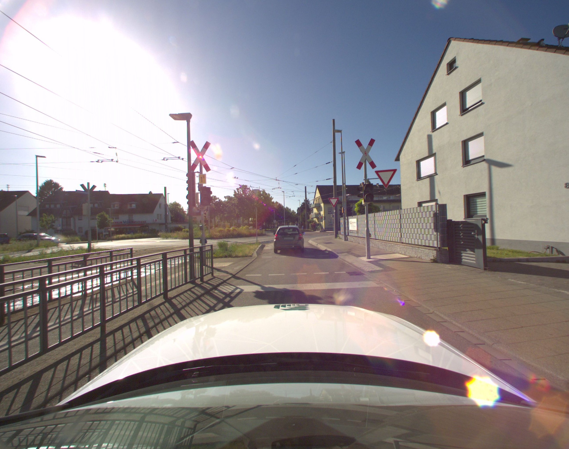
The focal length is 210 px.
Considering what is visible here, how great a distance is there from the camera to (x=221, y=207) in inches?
2624

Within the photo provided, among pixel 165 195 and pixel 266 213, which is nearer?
pixel 165 195

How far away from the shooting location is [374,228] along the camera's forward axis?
38.7 feet

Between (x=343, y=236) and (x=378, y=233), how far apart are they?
236 inches

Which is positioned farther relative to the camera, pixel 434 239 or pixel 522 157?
pixel 522 157

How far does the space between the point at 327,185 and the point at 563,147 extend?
50.3m

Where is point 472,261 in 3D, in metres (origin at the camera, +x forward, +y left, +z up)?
(6.13, -5.30, -1.07)

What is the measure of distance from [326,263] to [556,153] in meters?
9.46

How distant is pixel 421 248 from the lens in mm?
7863

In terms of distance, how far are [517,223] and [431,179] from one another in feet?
18.0

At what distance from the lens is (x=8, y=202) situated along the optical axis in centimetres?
4961

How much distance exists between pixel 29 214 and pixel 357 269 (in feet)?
266

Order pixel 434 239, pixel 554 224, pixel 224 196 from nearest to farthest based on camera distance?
1. pixel 434 239
2. pixel 554 224
3. pixel 224 196

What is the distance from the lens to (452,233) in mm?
6804

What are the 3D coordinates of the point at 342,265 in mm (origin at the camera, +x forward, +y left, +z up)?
(7793, -1973, -1542)

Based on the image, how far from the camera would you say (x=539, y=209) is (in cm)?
848

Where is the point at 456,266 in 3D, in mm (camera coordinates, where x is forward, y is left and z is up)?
(6344, -4995, -1271)

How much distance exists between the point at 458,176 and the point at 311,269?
10731 mm

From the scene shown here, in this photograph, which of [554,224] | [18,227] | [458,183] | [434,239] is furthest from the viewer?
[18,227]

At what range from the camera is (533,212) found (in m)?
8.72

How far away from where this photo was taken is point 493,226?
1024cm

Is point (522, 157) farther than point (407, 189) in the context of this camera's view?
No

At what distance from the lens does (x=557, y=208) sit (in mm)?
7968
